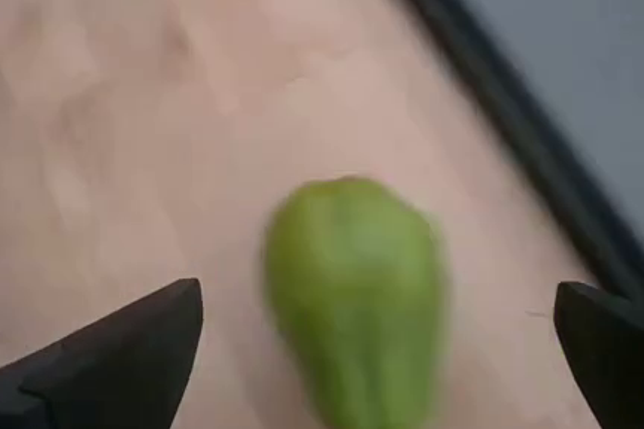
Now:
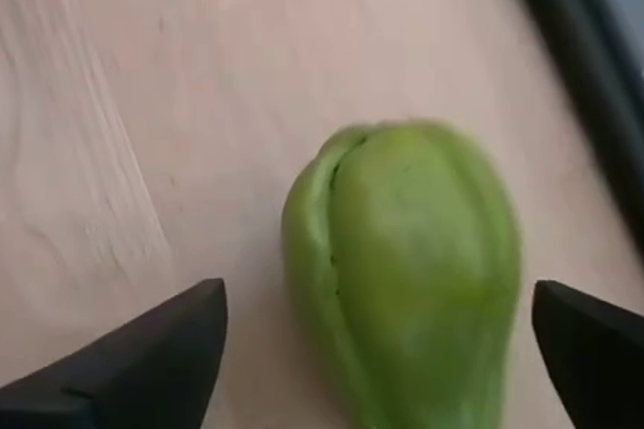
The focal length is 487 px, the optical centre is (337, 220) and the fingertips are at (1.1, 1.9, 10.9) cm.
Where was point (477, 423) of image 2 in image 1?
[409, 386]
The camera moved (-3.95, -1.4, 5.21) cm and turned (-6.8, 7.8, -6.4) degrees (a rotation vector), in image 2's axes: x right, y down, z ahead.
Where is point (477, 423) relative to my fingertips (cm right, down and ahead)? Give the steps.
Match in image 1: (409, 386)
Lens distortion: small
Corrected for the turn = (409, 386) rotated by (6.8, -7.8, 6.4) degrees = (326, 326)
Parallax in x = 326 − 477 = -151 px
Pixels from centre = 326 − 337 = -11 px
Depth = (focal length × move right − pixels from centre × move ahead) / parallax = (487 × (-3.95) − (-11) × 5.21) / (-151) = (-1923.65 − (-57.31)) / (-151) = -1866.34 / (-151) = 12.4 cm
Right of the camera = (x − centre x) × depth / focal length = (477 − 337) × 12.4 / 487 = 3.6 cm
Down from the camera = (y − centre y) × depth / focal length = (423 − 220) × 12.4 / 487 = 5.2 cm
Offset = (right, down, depth) − fingertips = (3.6, 5.2, 12.4) − (1.1, 1.9, 10.9) = (2.5, 3.3, 1.5) cm
Is that point where the fingertips would close? no
